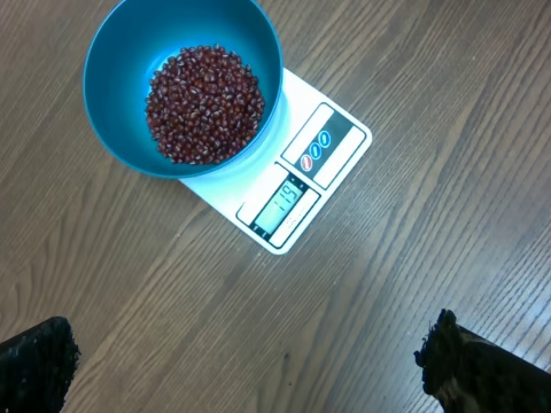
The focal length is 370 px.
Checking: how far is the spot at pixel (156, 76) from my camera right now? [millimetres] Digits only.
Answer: 354
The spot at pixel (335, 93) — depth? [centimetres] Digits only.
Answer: 38.3
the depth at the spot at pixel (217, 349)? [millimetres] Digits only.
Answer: 377
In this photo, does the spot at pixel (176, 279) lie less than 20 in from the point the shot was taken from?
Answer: Yes.
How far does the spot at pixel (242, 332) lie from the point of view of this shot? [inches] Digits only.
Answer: 14.8
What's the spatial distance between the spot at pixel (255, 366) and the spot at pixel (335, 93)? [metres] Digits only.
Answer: 0.287
